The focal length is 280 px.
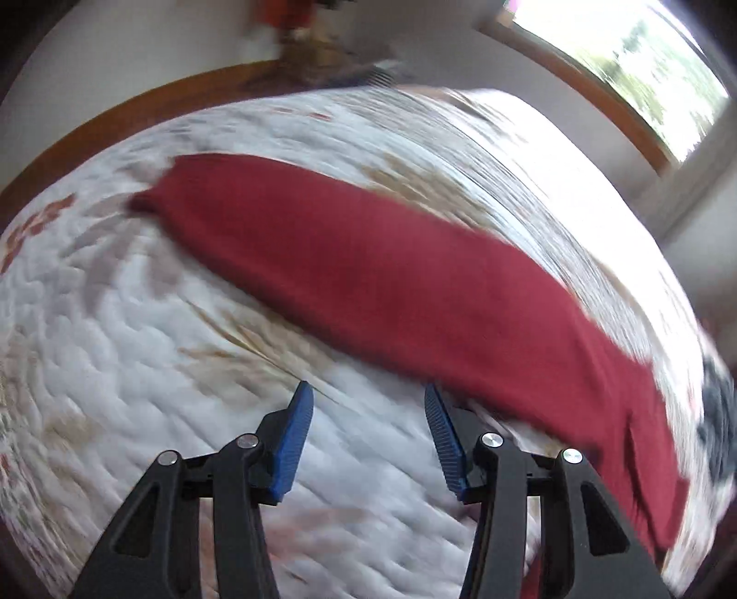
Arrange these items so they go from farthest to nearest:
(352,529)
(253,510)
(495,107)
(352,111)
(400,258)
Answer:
(495,107) → (352,111) → (400,258) → (352,529) → (253,510)

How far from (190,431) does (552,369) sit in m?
0.239

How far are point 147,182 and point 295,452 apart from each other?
9.13 inches

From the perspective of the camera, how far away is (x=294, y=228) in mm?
180

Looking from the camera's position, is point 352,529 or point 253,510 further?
point 352,529

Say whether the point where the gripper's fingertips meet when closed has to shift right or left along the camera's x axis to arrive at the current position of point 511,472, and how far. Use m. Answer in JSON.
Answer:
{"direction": "right", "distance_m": 0.038}

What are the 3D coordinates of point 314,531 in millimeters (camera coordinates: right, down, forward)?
(-25, 102, 102)

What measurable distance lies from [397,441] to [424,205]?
0.643ft

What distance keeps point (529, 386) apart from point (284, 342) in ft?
0.526

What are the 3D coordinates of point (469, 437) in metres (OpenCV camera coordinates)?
(0.032, 0.039, 0.079)

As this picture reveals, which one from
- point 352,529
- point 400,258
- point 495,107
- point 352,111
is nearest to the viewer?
point 352,529

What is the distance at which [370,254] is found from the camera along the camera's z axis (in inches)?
7.37

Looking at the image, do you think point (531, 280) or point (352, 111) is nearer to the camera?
point (531, 280)

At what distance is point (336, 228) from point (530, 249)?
0.708 ft

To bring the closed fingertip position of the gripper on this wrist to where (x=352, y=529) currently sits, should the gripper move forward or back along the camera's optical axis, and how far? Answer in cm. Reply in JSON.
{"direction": "back", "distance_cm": 2.3}

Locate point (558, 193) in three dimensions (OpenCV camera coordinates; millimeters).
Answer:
(410, -259, 471)

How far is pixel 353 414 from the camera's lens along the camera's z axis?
0.138m

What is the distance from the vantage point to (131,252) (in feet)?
0.419

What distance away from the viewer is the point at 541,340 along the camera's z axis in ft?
0.629

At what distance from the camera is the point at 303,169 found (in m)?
0.213

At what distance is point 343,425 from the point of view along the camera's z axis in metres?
0.134

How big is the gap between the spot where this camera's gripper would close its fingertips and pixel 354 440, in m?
0.029

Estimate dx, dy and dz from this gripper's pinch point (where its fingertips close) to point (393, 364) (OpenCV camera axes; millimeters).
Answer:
(14, -7, 24)

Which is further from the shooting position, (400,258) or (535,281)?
(535,281)

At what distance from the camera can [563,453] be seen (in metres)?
0.063

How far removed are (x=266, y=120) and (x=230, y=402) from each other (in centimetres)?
28.3

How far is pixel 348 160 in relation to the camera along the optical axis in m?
0.241
